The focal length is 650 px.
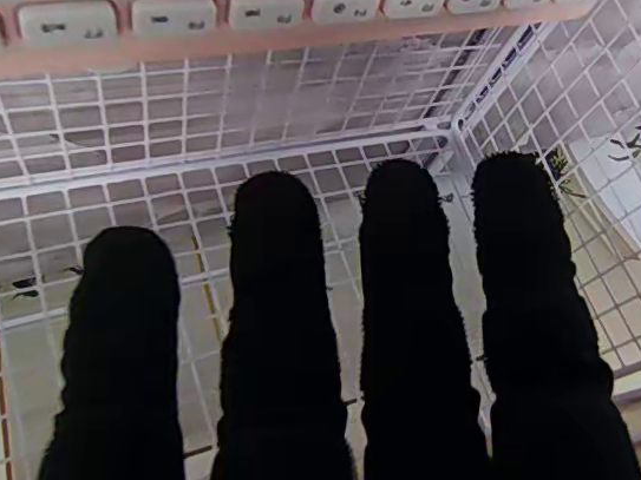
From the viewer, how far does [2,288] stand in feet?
1.258

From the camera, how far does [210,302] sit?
0.378m

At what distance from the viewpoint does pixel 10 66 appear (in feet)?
0.451

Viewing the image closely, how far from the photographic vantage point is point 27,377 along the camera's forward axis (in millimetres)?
371

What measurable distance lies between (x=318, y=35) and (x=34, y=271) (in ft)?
0.874

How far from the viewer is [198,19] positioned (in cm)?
13.9

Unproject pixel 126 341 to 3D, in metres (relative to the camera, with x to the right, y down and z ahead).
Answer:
(-0.027, 0.015, 0.104)

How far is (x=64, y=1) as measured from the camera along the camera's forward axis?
0.127m

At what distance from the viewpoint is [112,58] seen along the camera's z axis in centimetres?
14.4

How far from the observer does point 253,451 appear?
9.3 centimetres

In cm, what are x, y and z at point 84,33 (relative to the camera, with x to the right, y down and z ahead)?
(-4.4, -4.0, 13.4)

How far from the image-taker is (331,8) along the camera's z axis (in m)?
0.148

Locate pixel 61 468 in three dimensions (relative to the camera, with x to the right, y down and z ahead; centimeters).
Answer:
(-3.3, 3.0, 9.8)
